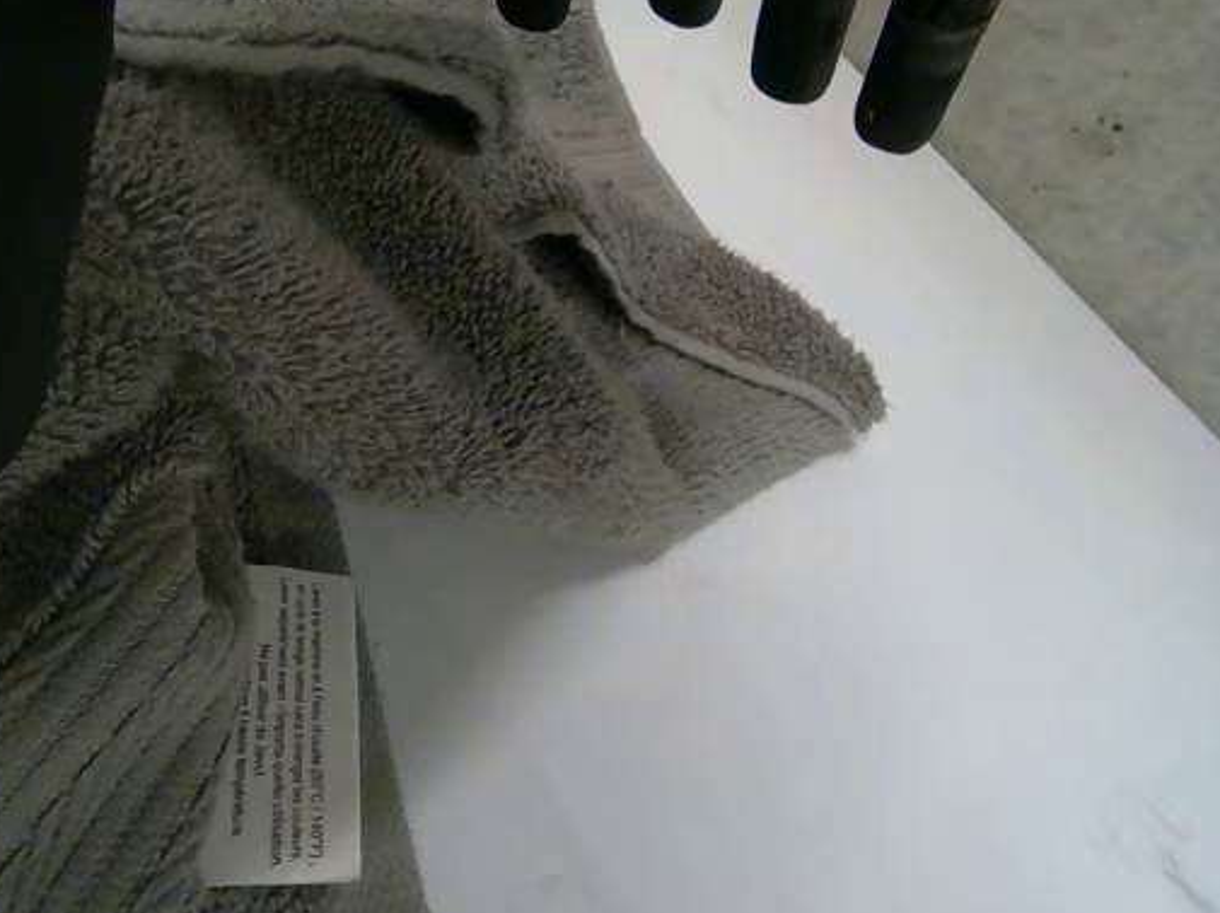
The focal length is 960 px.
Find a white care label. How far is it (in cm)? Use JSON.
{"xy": [300, 720], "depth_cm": 14.8}
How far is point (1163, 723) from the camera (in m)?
0.291
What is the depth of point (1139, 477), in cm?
42.3
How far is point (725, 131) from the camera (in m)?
0.410
